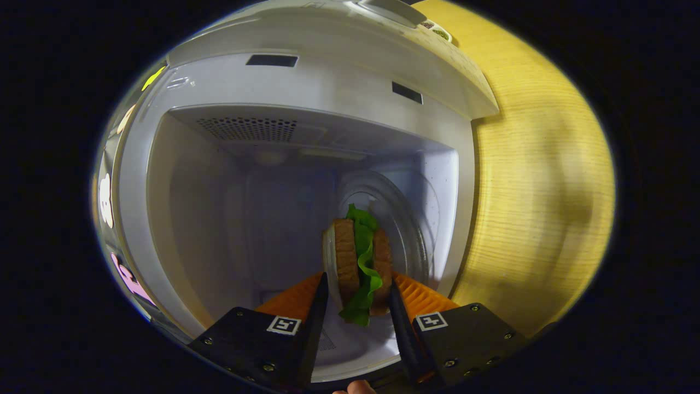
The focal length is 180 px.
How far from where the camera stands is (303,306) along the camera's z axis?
0.079 m

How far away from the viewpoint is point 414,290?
95mm

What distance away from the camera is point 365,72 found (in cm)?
6.6

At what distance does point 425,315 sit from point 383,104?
0.123m

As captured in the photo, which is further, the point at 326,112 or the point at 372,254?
the point at 372,254

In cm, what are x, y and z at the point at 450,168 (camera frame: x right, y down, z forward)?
(7.9, -2.9, 12.1)

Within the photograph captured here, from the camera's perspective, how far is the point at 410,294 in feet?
0.300

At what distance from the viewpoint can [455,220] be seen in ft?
0.400

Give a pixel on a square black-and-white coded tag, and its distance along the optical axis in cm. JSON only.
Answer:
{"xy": [284, 324], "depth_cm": 5.6}

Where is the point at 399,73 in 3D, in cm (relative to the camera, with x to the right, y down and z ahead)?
(2.6, -7.7, 6.7)

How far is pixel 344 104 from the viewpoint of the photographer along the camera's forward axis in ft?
0.229

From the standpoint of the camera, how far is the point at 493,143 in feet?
0.396

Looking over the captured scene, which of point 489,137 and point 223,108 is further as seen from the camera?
point 489,137

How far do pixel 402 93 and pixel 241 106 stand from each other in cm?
8.3

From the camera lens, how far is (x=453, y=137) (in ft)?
0.346

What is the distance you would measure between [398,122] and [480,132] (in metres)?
0.120

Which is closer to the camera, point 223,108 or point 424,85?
point 223,108

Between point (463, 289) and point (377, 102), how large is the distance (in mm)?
218

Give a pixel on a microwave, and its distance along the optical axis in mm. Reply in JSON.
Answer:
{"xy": [307, 98], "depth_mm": 63}
